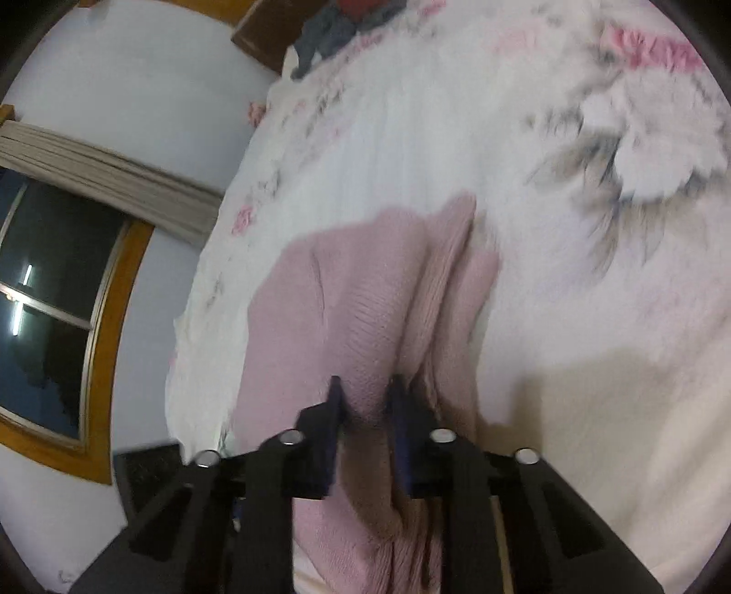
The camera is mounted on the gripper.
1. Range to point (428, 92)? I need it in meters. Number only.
0.270
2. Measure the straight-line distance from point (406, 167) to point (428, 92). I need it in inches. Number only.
5.4
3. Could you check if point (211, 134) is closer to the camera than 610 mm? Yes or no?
no
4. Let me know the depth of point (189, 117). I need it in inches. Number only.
46.2
